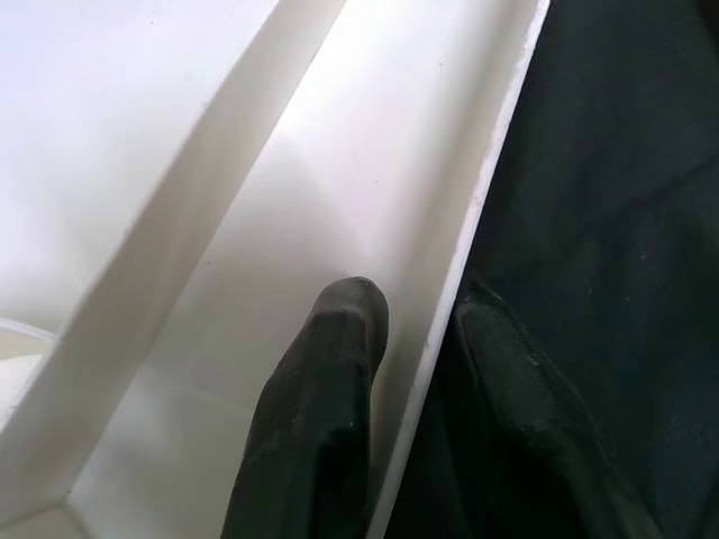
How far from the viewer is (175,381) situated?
121 millimetres

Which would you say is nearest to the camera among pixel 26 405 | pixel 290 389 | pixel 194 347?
pixel 290 389

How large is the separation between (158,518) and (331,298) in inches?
3.01

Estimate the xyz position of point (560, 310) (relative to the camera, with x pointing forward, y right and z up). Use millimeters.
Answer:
(120, 52, -11)

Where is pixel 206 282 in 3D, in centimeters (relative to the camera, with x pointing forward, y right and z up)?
(13.1, -4.5, -0.4)

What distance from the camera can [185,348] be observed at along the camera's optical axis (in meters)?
0.125

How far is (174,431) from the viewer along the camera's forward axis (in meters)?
0.117

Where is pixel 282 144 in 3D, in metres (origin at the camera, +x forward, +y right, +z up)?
(0.146, -0.026, 0.040)

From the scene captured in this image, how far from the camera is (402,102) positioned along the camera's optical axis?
0.152 m

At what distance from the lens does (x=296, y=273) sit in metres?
0.131

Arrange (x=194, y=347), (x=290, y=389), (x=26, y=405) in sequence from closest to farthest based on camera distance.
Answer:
(x=290, y=389), (x=26, y=405), (x=194, y=347)

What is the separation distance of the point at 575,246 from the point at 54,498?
0.146 m

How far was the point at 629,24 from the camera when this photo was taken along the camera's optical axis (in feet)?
0.490

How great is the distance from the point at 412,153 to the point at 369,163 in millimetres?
14

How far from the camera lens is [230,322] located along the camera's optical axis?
0.417 feet

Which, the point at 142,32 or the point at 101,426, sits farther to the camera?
the point at 142,32

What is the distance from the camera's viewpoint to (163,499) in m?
0.111

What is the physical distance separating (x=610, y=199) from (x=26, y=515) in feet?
0.548

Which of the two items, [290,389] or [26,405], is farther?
[26,405]

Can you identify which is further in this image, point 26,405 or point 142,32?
point 142,32

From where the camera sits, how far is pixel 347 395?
0.061 metres

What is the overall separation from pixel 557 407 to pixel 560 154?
99mm
